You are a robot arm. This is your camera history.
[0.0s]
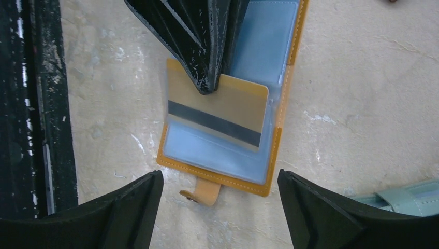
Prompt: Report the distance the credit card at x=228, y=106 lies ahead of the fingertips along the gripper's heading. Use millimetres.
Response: The credit card at x=228, y=106 is 46 mm ahead.

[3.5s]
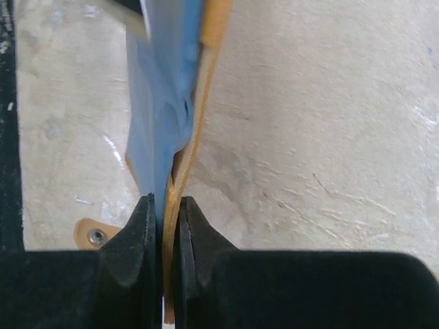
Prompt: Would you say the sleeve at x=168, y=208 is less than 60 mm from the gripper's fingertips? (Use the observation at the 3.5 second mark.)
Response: Yes.

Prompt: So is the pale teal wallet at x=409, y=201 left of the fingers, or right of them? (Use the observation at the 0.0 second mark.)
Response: I'd say right.

